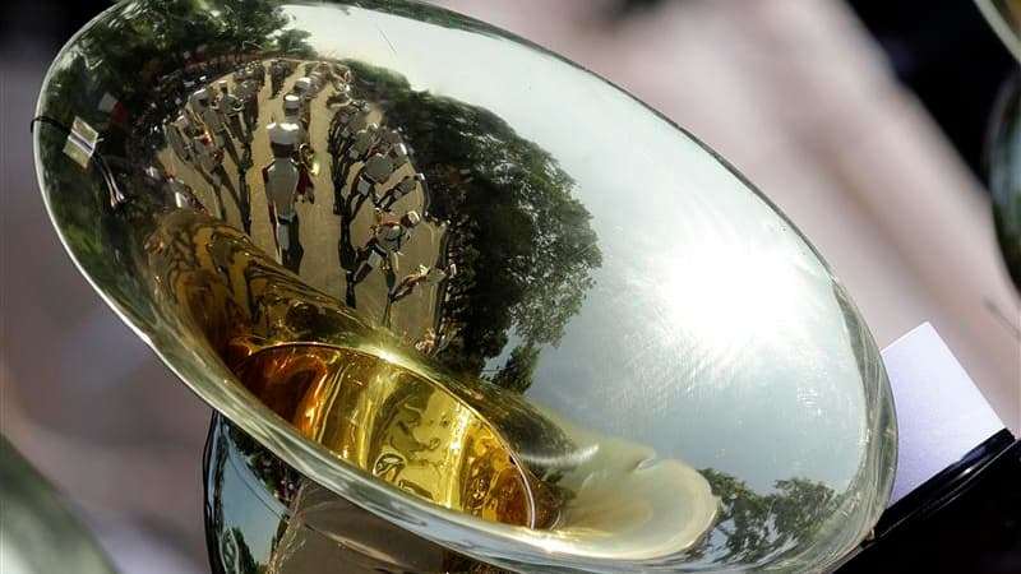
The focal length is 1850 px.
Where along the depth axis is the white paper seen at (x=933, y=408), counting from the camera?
Around 98.6 cm.

